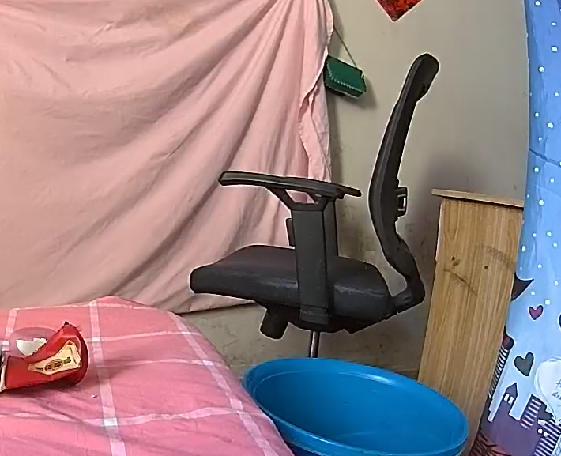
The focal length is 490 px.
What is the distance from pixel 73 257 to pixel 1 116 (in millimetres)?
479

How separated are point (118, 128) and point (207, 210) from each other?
36.2 cm

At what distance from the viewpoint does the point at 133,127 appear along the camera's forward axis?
1379 mm

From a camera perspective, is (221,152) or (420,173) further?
(420,173)

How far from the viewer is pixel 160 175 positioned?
4.638 ft

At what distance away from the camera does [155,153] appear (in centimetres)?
140.8

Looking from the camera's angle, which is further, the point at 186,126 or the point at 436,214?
the point at 436,214

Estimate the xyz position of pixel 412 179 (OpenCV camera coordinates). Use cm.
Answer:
(50.3, -19.6, 179.5)

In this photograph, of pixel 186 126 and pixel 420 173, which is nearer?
pixel 186 126

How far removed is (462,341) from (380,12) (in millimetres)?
1310

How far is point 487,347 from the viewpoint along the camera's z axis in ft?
2.78

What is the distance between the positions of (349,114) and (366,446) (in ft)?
4.20

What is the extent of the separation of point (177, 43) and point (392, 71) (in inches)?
31.38

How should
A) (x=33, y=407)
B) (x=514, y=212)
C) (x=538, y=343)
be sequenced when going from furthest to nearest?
(x=514, y=212)
(x=538, y=343)
(x=33, y=407)

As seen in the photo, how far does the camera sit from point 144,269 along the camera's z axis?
140.4 centimetres

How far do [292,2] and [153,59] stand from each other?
1.697ft

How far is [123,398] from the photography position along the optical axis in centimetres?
36.2

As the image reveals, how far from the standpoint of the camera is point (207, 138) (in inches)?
57.22

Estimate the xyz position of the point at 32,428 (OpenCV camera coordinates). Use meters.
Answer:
(-0.174, 0.142, 0.292)

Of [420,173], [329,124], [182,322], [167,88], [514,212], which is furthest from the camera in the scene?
[420,173]

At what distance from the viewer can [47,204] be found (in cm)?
129.0

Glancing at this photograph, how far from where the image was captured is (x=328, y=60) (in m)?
1.54

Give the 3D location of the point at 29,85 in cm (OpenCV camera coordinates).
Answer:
(-69.3, -44.8, 124.6)
